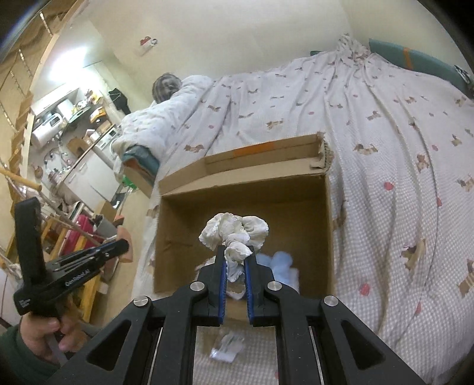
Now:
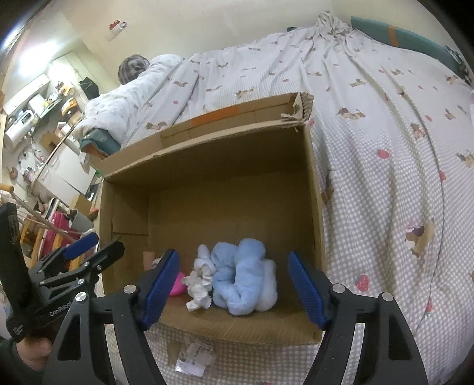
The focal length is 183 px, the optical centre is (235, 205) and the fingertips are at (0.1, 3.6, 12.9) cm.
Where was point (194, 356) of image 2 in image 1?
[227, 345]
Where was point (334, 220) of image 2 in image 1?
[345, 240]
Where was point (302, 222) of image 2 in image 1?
[320, 240]
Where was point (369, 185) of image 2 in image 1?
[374, 212]
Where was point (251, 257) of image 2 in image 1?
[282, 265]
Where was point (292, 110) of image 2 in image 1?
[317, 155]
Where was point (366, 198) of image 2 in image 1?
[371, 223]
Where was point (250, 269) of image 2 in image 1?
[280, 274]
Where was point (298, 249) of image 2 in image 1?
[317, 260]
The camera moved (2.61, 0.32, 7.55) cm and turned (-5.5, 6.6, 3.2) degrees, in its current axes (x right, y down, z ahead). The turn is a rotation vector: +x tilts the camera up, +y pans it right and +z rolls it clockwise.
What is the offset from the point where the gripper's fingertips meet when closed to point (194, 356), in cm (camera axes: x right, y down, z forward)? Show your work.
Same point in image 1: (227, 345)
Lens distortion: too large to triangulate
Estimated depth ≈ 18.0 cm
Right of the camera ≈ -5.6 cm
Down from the camera ≈ 20.6 cm
Offset = (right, down, depth) - fingertips = (-5.6, 20.6, 18.0) - (0.1, 3.6, 12.9) = (-5.7, 17.0, 5.1) cm
Between the fingers? no
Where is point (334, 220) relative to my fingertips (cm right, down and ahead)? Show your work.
Same point in image 1: (345, 240)
Lens distortion: too large to triangulate
Estimated depth ≈ 21.4 cm
Right of the camera ≈ 13.0 cm
Down from the camera ≈ 2.0 cm
Offset = (right, down, depth) - fingertips = (13.0, 2.0, 21.4) - (0.1, 3.6, 12.9) = (12.9, -1.6, 8.5) cm
Between the fingers? no
